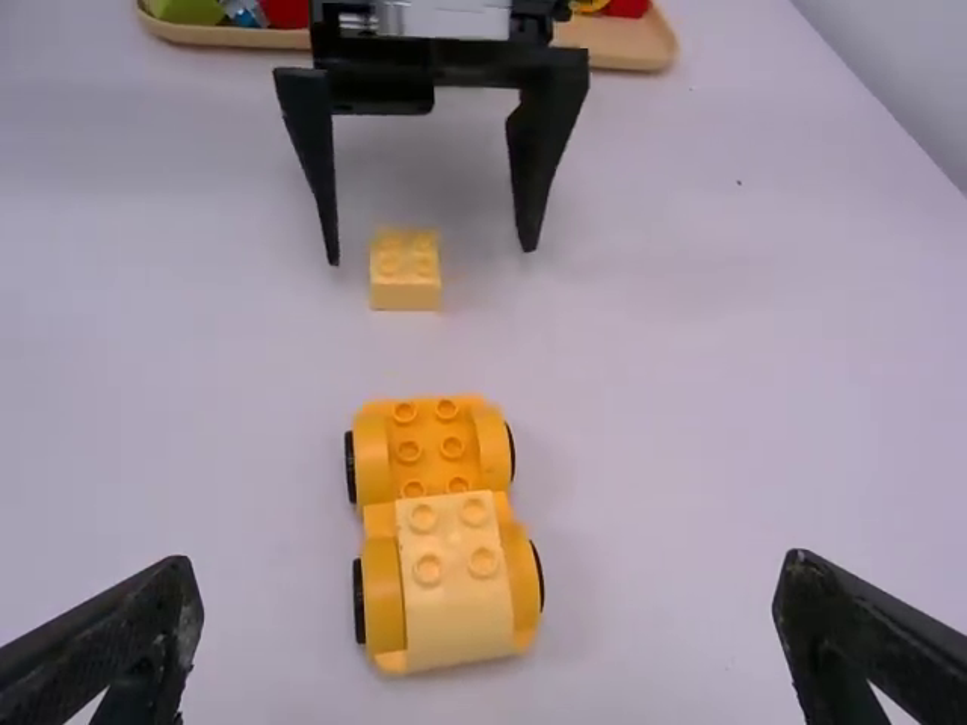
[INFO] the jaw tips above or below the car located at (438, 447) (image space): below
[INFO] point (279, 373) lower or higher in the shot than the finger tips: higher
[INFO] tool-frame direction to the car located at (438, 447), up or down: down
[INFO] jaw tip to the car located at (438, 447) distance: 4.9 inches
